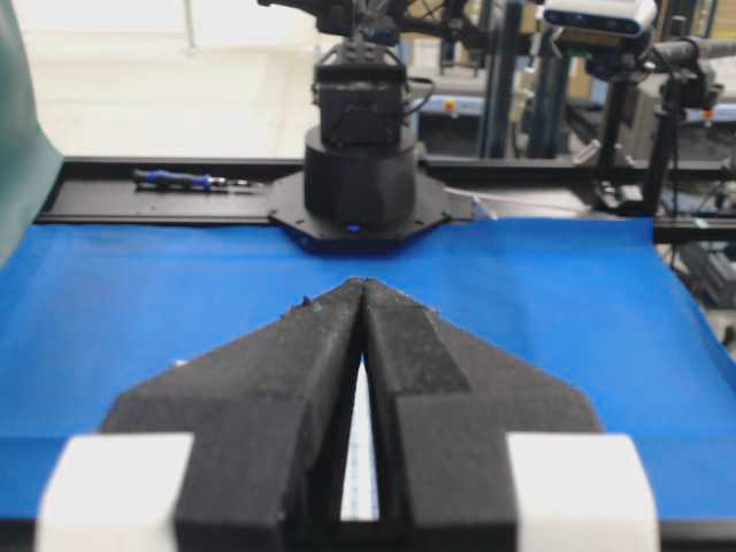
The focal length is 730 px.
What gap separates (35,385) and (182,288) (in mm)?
586

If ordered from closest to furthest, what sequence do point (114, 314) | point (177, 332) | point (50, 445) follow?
point (50, 445) < point (177, 332) < point (114, 314)

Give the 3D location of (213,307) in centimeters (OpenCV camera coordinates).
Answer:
(-3.0, 0.8, 15.4)

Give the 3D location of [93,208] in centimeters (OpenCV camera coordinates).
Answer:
(-29.2, -7.0, 81.9)

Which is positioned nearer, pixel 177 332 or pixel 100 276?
pixel 177 332

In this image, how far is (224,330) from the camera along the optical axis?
61.9 cm

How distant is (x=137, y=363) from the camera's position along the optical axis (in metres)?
0.116

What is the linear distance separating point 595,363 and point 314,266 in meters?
0.602

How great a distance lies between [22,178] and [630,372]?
0.779 meters

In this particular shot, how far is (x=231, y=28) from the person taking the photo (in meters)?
4.218

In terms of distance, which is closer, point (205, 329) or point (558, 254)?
point (205, 329)

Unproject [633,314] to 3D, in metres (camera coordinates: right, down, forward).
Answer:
(0.245, 0.038, 0.644)

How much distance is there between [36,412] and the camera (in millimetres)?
92

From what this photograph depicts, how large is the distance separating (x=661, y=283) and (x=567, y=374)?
0.622 metres

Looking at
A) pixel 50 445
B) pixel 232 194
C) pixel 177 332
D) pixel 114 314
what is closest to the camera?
pixel 50 445

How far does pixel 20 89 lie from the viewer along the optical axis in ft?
2.460

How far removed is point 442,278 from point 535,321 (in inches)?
21.82

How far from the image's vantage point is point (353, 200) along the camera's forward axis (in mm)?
749

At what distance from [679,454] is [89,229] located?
756mm

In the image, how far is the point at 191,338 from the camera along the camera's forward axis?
0.141 m

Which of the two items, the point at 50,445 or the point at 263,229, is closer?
the point at 50,445

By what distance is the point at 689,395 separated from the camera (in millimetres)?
94

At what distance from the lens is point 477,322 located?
24.90 inches
